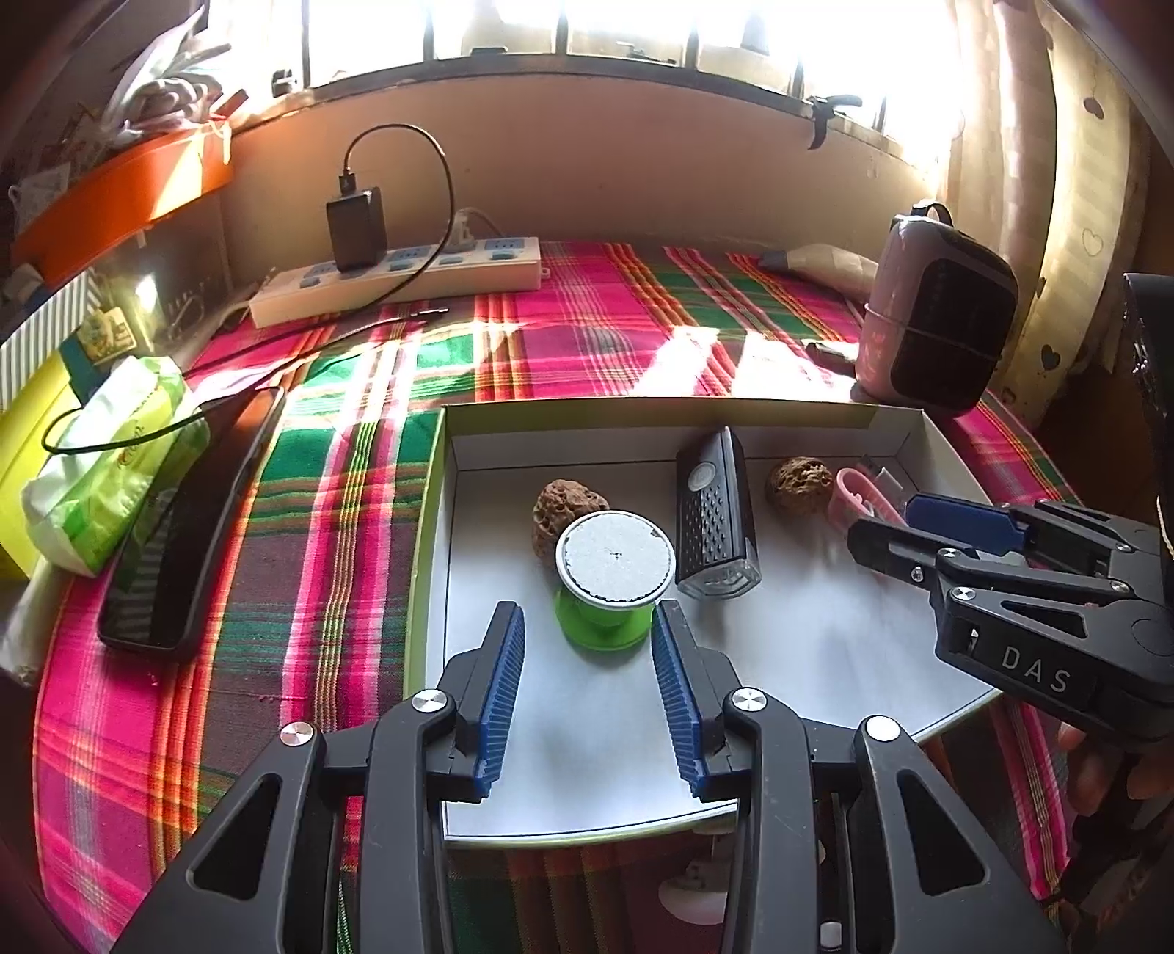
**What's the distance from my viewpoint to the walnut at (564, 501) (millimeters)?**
145

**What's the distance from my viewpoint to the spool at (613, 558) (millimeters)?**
127

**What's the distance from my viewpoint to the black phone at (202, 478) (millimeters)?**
175

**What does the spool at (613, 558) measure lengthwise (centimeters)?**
4.5

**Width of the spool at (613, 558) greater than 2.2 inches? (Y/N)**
N

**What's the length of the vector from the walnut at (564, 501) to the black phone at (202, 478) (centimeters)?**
19.9

